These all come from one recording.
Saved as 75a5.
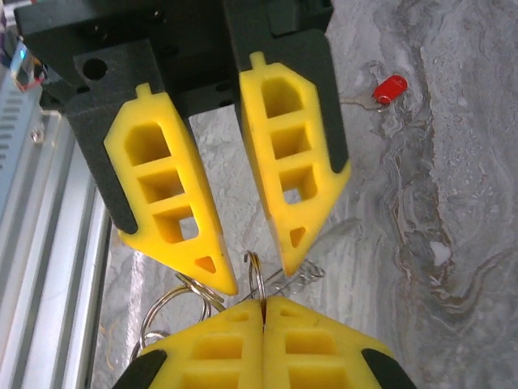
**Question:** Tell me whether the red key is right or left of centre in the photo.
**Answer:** right

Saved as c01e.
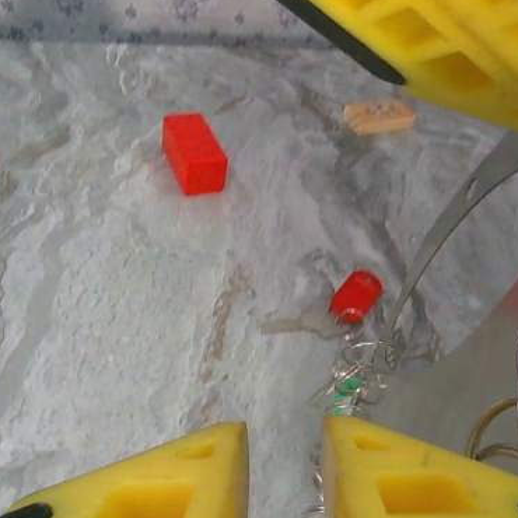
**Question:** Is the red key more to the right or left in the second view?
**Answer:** right

